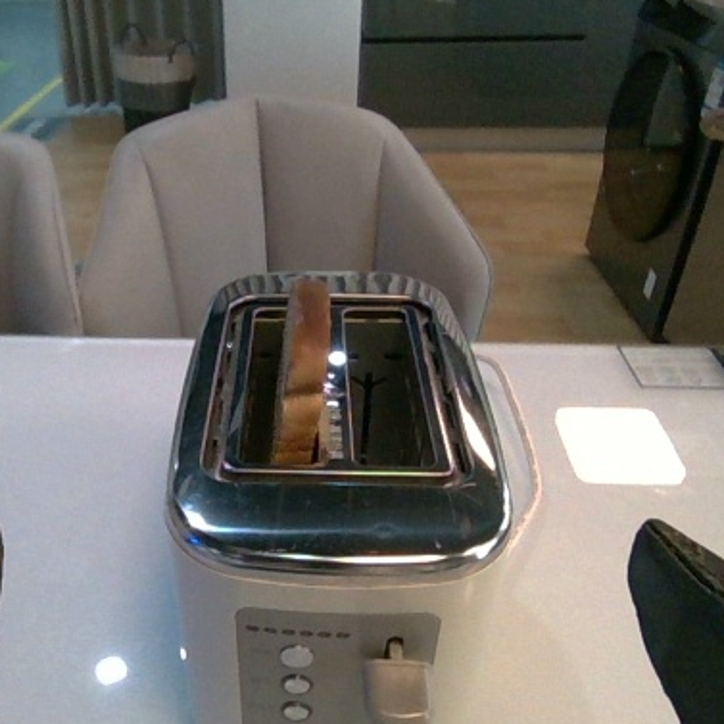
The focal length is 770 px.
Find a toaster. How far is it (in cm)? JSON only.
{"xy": [338, 575], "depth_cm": 29.8}
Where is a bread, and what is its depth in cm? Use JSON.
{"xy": [300, 431], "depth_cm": 35.9}
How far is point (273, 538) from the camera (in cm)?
30.5
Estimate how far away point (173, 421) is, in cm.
68.9
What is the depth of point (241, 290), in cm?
47.9
